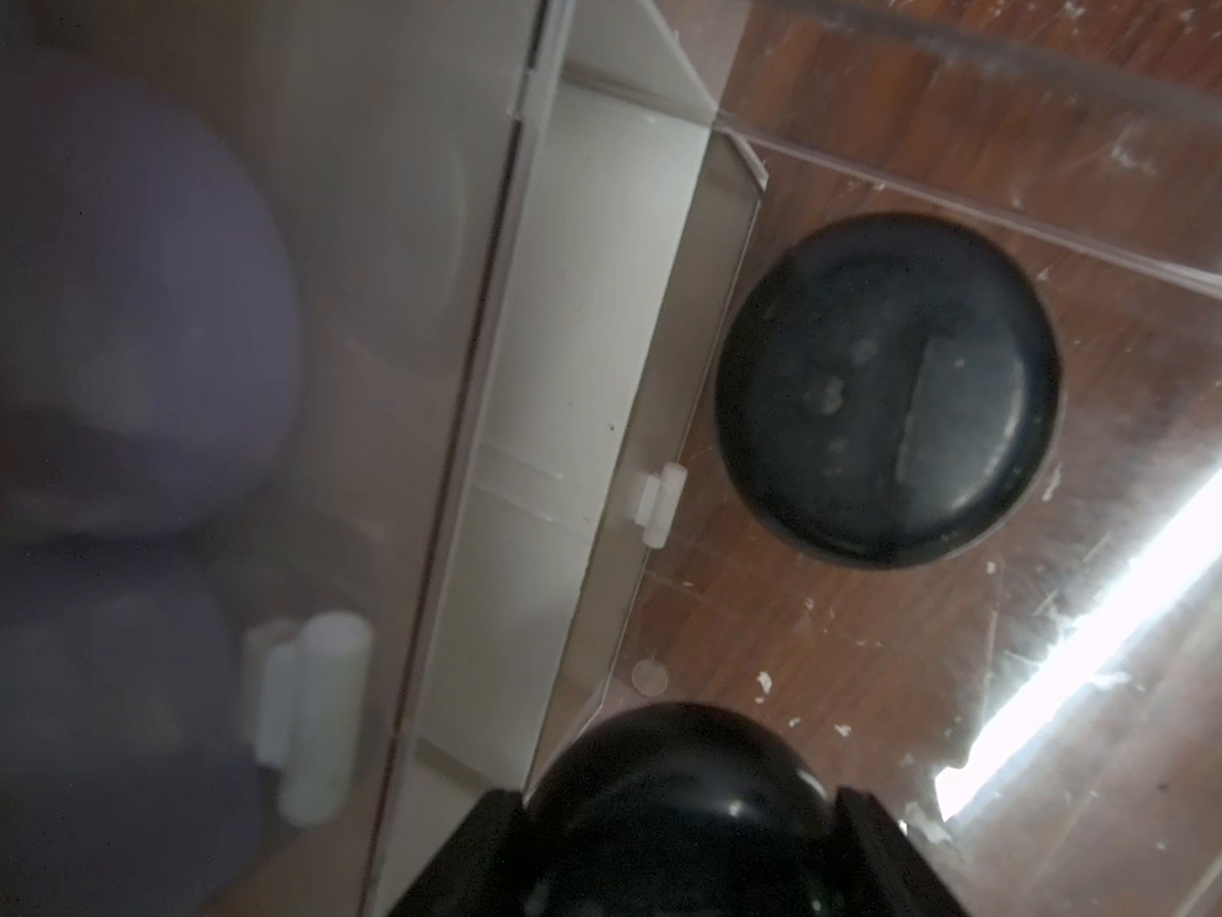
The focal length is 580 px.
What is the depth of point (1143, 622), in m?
0.137
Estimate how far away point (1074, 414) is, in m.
0.135
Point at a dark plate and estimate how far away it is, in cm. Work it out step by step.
Pixel: (892, 366)
Edges: (716, 390), (1059, 390)
Size in the image = 1059 - 716 = 343 px
Real size ~ 4.7 cm
Depth = focal length * real size / size in the image = 580 * 4.7 / 343 = 7.9 cm
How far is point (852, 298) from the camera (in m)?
0.080
